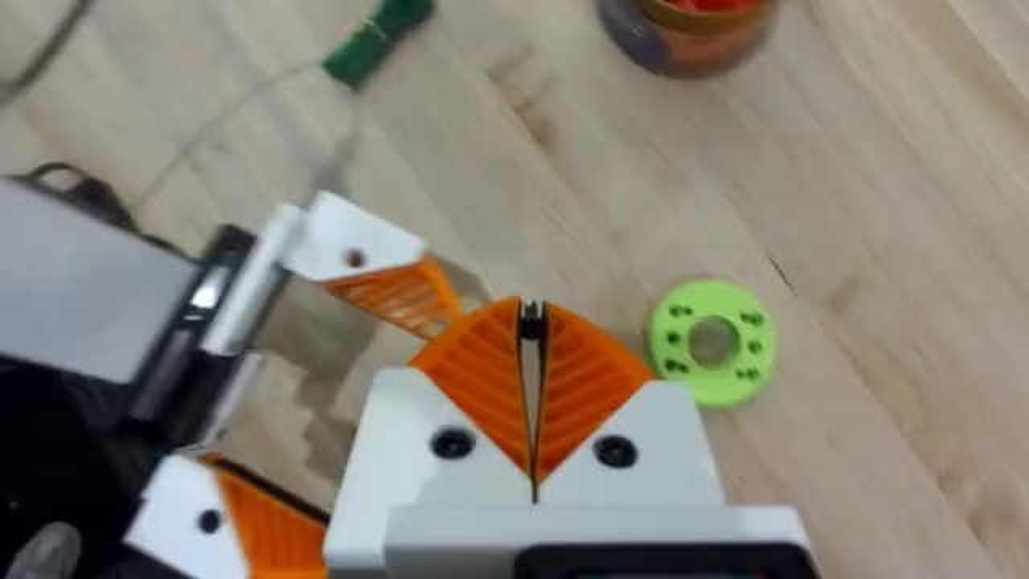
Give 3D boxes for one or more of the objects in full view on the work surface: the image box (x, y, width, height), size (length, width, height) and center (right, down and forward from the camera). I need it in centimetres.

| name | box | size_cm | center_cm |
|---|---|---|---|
| lime green ring | [650, 280, 128, 127] | [9.3, 8.3, 2.1] | [14.5, 3.8, 43.3] |

